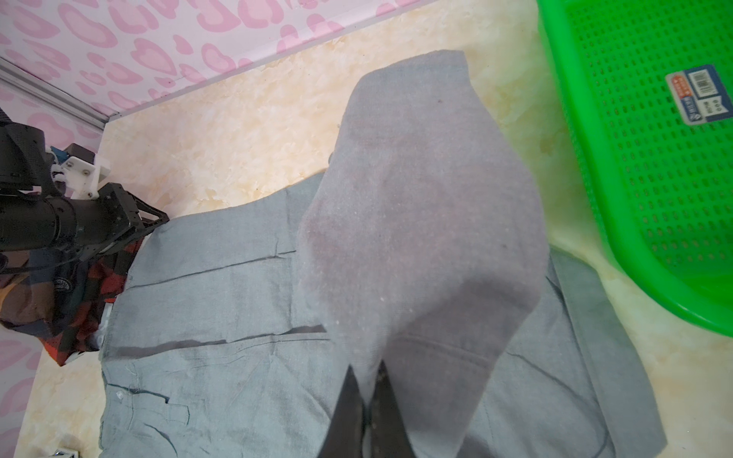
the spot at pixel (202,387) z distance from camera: 0.345m.
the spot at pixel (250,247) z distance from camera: 0.375m.
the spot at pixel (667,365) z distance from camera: 0.206m.
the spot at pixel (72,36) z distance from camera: 0.459m.
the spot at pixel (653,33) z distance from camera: 0.261m.
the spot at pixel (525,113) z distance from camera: 0.290m.
